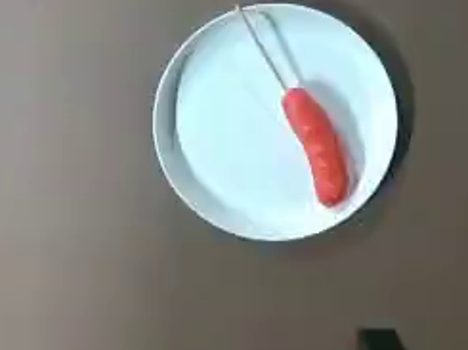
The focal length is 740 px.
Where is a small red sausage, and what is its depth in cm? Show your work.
Position in the image: (316, 142)
Edges: (298, 87), (342, 201)
Span in the image = √((342 - 298)² + (201 - 87)²) = 122 px
Real span ≈ 9.4 cm
Distance from the camera = focal length · real span / span in the image = 740 · 9.4 / 122 = 57.0 cm
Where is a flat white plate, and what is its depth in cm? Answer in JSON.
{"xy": [220, 159], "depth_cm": 57.9}
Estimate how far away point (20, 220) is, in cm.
60.5
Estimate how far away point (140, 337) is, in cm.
61.3
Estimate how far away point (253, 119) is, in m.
0.571
